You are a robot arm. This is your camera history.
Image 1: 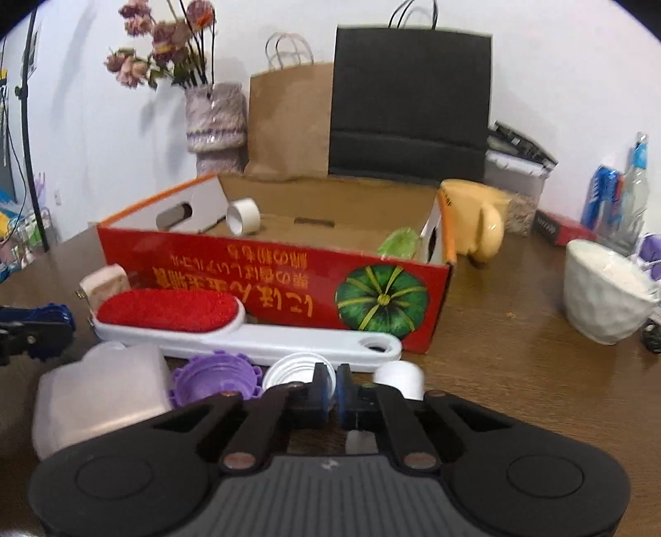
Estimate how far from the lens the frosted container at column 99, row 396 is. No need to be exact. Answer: 12 centimeters
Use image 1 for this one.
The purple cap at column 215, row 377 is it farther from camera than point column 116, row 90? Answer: no
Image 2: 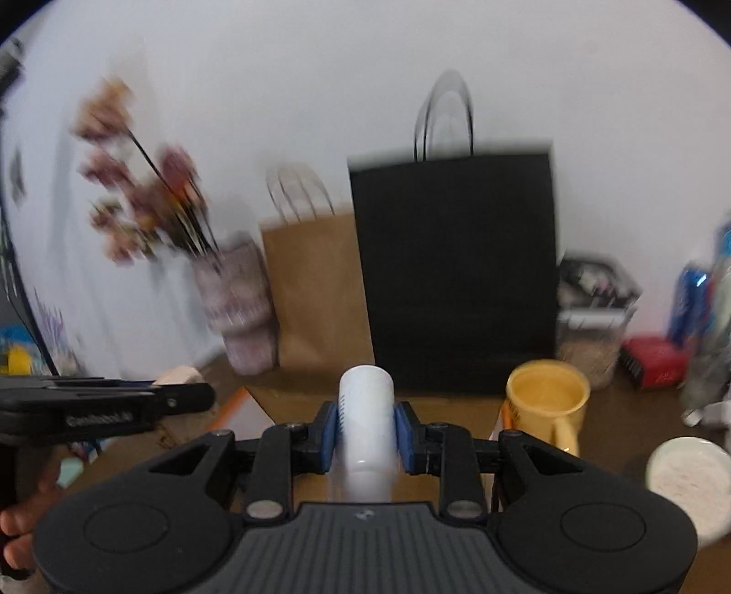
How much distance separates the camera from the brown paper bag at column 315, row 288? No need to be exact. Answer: 54 centimeters
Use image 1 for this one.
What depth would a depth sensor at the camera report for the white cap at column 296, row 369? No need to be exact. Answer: 16 centimeters
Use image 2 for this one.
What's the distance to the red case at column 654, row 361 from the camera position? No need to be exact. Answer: 37 centimeters
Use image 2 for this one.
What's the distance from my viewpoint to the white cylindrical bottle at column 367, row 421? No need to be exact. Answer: 12 centimeters
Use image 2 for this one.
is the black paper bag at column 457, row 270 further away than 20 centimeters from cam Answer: yes
